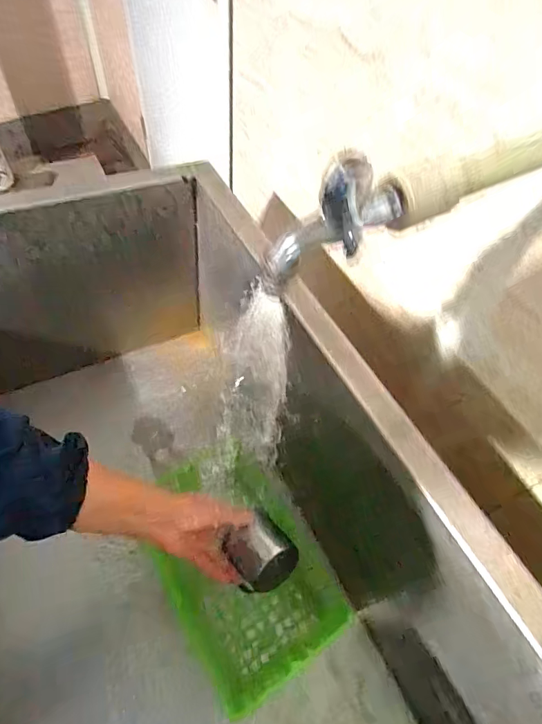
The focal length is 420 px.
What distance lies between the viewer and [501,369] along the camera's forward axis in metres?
0.57

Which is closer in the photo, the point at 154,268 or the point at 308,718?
the point at 308,718

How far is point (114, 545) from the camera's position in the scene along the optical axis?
28.12 inches

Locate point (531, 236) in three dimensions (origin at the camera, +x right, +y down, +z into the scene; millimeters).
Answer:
(284, -137, 462)

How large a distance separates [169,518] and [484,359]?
1.490 ft

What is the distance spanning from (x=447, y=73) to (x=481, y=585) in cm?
56.1

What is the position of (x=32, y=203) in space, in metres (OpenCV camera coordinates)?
(-0.349, -0.233, 0.622)

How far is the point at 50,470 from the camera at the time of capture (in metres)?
0.38

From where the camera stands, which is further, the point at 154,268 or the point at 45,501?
the point at 154,268

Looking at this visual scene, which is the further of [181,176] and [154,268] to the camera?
[154,268]

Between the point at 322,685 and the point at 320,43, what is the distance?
101.5 cm

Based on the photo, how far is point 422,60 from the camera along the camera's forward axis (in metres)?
0.52

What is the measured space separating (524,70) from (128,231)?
0.59 metres

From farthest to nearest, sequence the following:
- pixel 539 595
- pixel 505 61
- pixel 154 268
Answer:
1. pixel 154 268
2. pixel 505 61
3. pixel 539 595

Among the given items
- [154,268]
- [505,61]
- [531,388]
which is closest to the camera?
[505,61]

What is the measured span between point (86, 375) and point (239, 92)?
2.275 ft

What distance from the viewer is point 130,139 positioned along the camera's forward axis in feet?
6.64

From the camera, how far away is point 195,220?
0.76 meters

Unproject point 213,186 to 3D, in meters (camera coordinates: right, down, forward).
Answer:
(-0.096, -0.292, 0.706)

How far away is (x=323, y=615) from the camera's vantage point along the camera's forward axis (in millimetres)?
674

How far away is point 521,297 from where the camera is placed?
49.5 centimetres

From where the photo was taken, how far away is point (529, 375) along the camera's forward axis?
0.53 m

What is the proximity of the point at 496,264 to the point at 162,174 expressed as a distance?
1.685 ft
